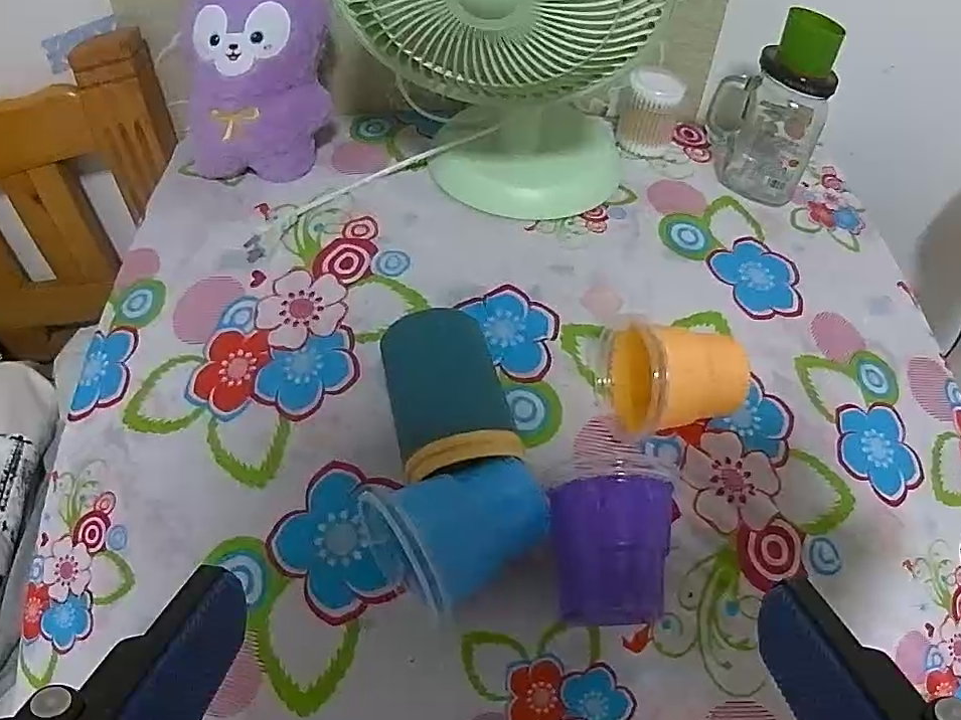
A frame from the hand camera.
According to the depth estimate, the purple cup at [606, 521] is 291 mm from the camera.
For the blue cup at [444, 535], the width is 62 mm.
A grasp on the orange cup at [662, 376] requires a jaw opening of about 58 mm.
